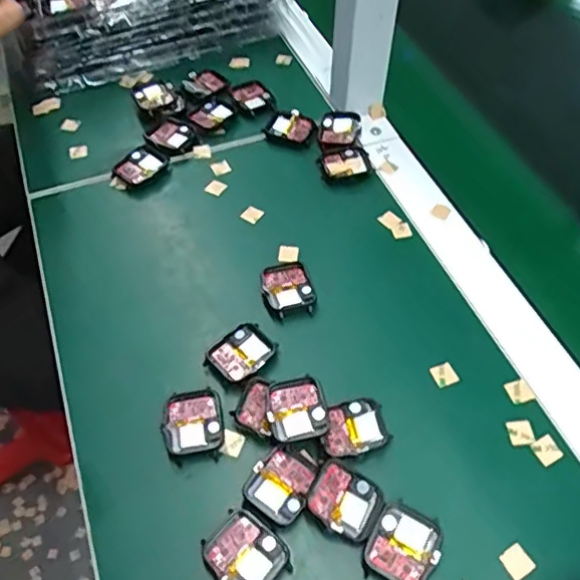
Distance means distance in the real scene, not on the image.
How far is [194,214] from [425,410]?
25.5cm

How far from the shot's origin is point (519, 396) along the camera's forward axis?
1.308ft

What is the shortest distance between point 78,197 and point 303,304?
23.9 centimetres

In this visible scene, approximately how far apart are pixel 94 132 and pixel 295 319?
0.293 metres

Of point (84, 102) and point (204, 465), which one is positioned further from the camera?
point (84, 102)

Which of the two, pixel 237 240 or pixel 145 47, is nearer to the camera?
pixel 237 240

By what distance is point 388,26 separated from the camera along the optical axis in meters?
0.509

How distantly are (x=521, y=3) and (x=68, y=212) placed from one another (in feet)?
4.355

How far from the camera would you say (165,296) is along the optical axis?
460 mm

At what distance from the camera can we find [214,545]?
0.339 meters

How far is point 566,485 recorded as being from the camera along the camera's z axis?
36.5 centimetres

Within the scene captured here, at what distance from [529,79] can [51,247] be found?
4.748 ft

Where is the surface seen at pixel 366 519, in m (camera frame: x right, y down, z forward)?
(0.045, 0.135, 0.348)

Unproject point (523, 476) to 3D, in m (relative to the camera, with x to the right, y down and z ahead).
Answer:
(0.146, 0.117, 0.370)

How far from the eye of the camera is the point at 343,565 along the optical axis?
337 mm

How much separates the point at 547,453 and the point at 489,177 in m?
0.404

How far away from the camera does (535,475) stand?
36.9 cm

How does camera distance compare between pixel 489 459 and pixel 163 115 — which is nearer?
pixel 489 459

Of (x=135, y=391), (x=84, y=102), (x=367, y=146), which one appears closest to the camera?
(x=135, y=391)

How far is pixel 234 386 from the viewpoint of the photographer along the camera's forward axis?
0.401m

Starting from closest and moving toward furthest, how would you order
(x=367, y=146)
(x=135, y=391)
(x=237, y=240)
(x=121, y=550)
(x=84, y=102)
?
(x=121, y=550)
(x=135, y=391)
(x=237, y=240)
(x=367, y=146)
(x=84, y=102)

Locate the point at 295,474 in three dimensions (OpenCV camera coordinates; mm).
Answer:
(3, 114, 364)

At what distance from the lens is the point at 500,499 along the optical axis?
1.184 feet
